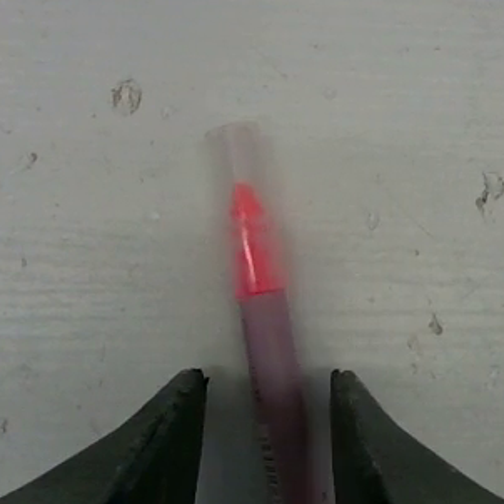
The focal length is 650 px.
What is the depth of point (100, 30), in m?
0.155
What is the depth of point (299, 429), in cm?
14.8
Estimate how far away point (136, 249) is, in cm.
15.2
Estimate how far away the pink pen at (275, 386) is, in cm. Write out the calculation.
Real size ≈ 1.2 cm
Edge pixels: (252, 390), (303, 382)
Size in pixels = √((303 − 252)² + (390 − 382)²) = 52 px
Distance from the camera = focal length × real size / size in pixels = 650 × 1.2 / 52 = 15.0 cm
